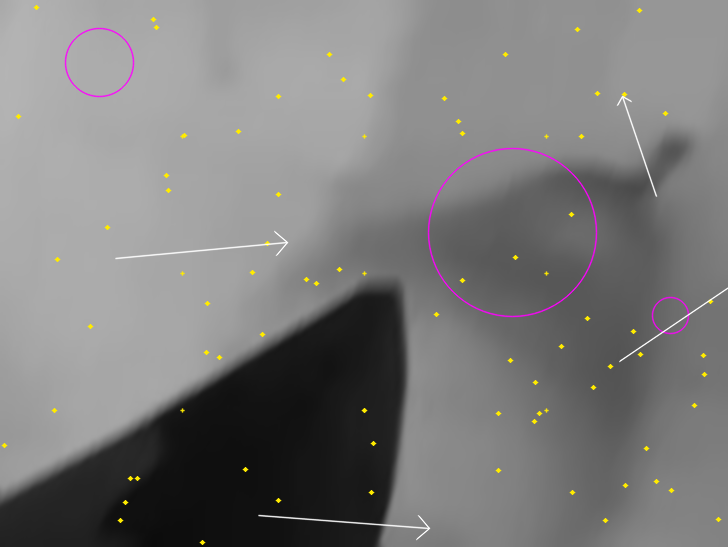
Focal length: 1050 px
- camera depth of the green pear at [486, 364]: 7 inches
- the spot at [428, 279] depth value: 7 inches
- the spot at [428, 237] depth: 8 inches
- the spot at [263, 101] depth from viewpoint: 10 inches
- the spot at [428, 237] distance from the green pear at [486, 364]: 1 inch
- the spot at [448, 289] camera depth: 7 inches
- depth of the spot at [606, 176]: 9 inches
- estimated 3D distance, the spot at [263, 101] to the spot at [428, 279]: 3 inches
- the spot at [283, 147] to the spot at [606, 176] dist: 3 inches
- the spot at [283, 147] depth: 10 inches
